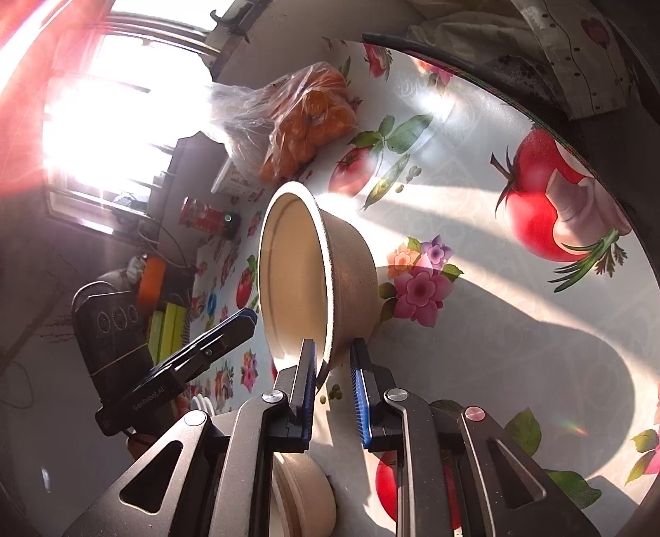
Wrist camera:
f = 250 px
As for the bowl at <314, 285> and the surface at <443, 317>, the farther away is the bowl at <314, 285>.
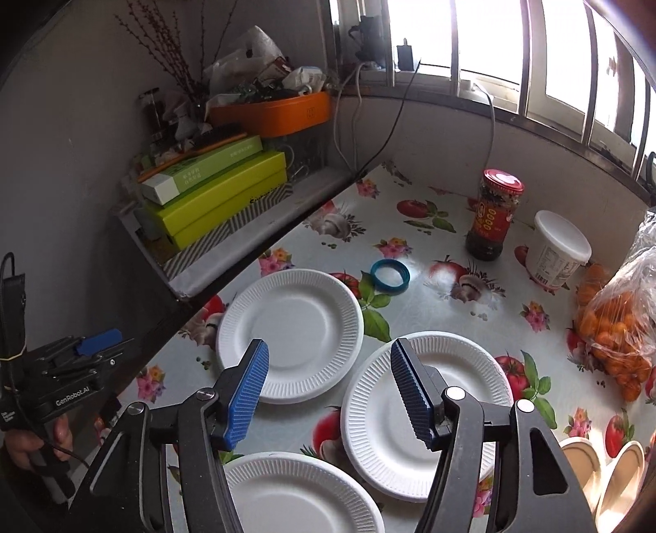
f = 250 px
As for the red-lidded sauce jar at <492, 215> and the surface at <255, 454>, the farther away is the red-lidded sauce jar at <492, 215>.
